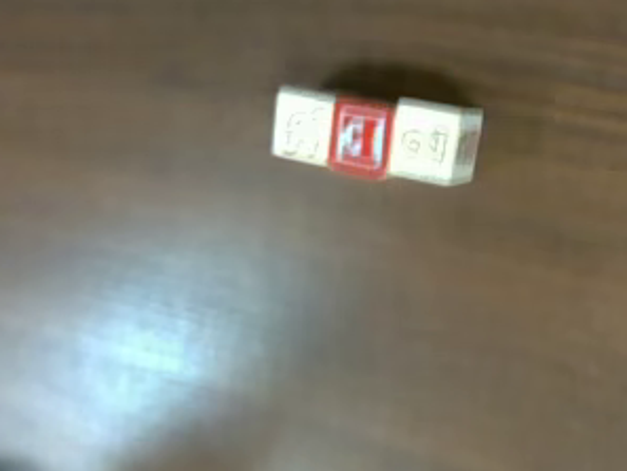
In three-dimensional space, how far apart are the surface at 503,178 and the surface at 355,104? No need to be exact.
Around 7 centimetres, point to point.

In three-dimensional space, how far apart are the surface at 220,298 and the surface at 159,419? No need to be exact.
Around 10 centimetres, point to point.

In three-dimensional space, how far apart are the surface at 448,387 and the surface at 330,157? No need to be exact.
Around 13 centimetres, point to point.

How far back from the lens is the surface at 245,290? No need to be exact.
Depth: 39 centimetres.

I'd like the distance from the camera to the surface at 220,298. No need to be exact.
Roughly 40 centimetres from the viewpoint.

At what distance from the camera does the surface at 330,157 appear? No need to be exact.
Depth: 32 centimetres.

